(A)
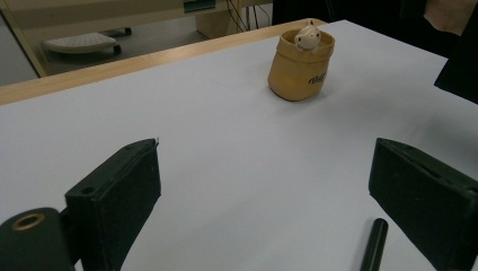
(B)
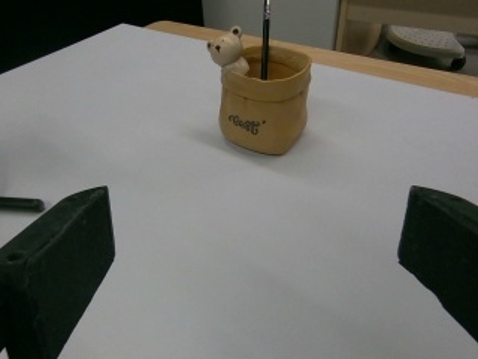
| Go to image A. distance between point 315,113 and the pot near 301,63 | 3 inches. |
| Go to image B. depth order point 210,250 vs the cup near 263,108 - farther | The cup near 263,108. |
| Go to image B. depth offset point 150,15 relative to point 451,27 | 7 inches. |
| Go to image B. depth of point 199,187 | 11 inches. |
